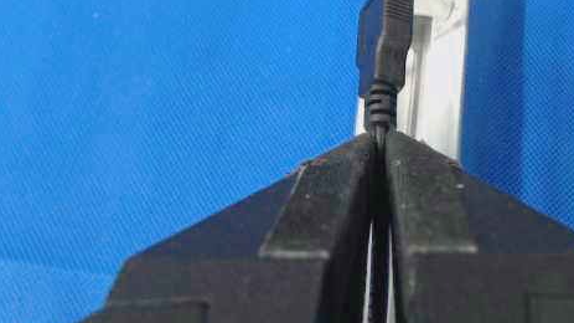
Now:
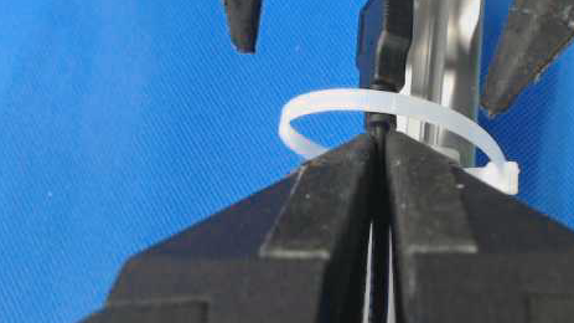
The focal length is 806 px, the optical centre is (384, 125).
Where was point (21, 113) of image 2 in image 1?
out of view
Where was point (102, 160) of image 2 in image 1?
out of view
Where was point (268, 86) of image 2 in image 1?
out of view
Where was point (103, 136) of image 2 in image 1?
out of view
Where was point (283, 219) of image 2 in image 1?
on the gripper
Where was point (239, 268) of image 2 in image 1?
on the gripper
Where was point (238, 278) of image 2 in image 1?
on the gripper
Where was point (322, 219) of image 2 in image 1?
on the gripper
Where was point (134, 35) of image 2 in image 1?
out of view
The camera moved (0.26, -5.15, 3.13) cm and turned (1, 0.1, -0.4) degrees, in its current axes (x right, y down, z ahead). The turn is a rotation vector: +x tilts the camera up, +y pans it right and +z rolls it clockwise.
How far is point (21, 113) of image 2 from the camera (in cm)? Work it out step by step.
In image 1: out of view, so can't triangulate
Estimated depth ~ 24.2 cm
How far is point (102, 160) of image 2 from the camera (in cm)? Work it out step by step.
In image 1: out of view, so can't triangulate
Estimated depth ~ 23.7 cm
